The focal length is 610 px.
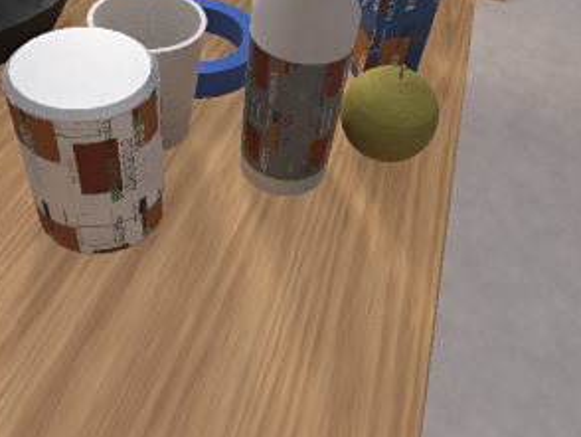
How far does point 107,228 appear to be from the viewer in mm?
341

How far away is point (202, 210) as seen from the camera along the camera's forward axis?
0.39m

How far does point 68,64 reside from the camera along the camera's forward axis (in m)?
0.30

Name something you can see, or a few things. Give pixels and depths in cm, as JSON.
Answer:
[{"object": "bottle", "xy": [299, 52], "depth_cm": 31.9}]

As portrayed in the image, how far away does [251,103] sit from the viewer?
36.4cm

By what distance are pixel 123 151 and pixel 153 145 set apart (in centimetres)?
2.2

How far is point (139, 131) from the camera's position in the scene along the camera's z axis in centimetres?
30.4

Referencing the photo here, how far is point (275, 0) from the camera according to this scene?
310mm

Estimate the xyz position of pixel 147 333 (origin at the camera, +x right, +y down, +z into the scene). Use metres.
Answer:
(-0.077, 0.060, 0.334)

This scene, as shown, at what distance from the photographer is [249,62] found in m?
0.35

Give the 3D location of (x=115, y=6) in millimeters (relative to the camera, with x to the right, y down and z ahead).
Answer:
(-112, -135, 382)

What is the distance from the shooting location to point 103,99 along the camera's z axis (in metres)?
0.28
